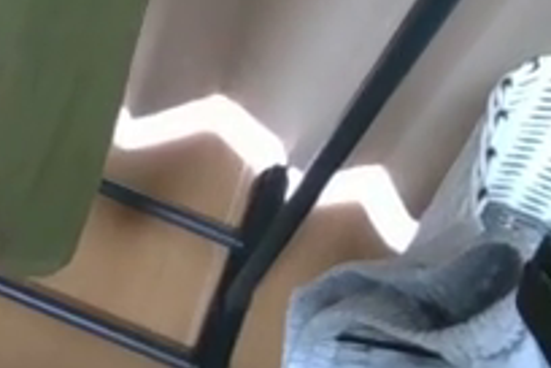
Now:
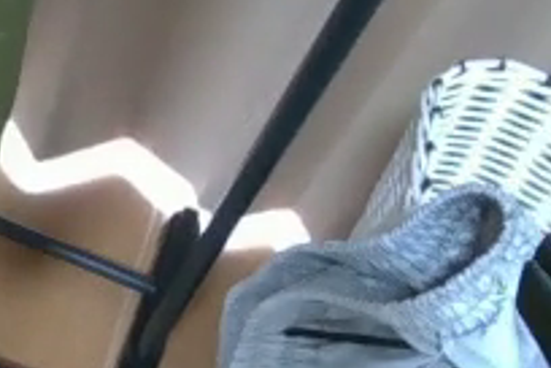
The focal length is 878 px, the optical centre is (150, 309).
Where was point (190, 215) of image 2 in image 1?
[280, 171]
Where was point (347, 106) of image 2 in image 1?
[434, 73]
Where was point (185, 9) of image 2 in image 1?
out of view
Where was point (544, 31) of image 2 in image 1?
out of view
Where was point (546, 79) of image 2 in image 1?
out of view
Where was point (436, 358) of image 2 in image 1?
out of view
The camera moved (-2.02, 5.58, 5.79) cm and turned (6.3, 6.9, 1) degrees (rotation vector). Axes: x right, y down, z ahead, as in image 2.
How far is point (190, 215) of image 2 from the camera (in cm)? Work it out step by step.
In image 1: (280, 171)
Lens distortion: small
Corrected for the turn = (280, 171) rotated by (-6.3, -6.9, -1) degrees = (171, 268)
Parallax in y = 268 - 215 = 53 px
Pixels from centre = 268 - 309 = -41 px
Depth = (focal length * move down - pixels from centre * move ahead) / parallax = (878 * 5.58 - (-41) * 5.79) / 53 = (4899.24 - (-237.39)) / 53 = 5136.63 / 53 = 96.9 cm
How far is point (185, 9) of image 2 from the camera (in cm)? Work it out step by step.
In image 1: out of view, so can't triangulate
Estimated depth ≈ 78.7 cm
